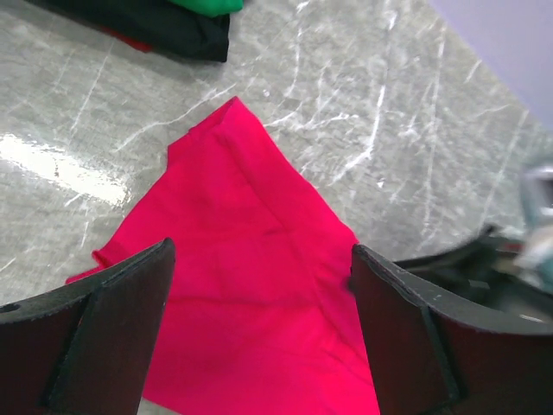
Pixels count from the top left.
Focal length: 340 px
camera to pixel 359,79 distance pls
0.408 meters
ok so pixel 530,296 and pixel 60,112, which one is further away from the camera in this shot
pixel 60,112
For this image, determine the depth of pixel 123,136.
0.279 meters
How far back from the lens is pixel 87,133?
0.267 meters
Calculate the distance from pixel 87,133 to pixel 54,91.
0.038 meters
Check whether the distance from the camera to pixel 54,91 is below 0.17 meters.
no
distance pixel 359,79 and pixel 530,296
0.295 meters
